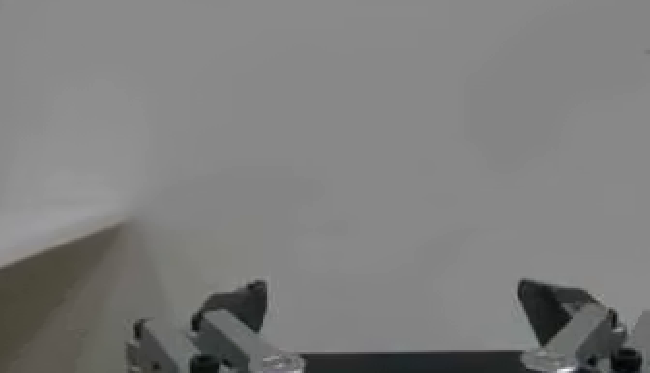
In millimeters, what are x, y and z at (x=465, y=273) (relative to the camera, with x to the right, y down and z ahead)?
(141, 86, 638)

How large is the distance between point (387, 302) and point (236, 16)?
0.331m

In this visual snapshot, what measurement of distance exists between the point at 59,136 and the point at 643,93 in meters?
0.605

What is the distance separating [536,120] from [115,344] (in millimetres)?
511

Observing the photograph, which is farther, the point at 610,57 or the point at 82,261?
the point at 82,261

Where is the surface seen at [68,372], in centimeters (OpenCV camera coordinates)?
(-28.7, 20.7, 74.3)

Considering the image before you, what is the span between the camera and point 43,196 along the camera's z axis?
72.3 centimetres

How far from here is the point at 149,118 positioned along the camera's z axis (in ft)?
2.250

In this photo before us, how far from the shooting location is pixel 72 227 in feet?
1.957

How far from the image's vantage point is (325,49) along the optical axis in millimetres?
637

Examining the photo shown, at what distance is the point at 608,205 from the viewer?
0.601m

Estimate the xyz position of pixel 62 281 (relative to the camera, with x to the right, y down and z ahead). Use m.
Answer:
(-0.290, 0.104, 0.731)

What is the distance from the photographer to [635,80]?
581mm

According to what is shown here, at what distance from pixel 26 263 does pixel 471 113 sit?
516 mm

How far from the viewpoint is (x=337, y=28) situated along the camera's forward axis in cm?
63.2

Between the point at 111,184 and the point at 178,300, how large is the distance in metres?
0.145

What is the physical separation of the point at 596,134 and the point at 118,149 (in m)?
0.492

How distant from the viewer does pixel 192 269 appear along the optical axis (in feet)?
2.287

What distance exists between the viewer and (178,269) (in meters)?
0.700
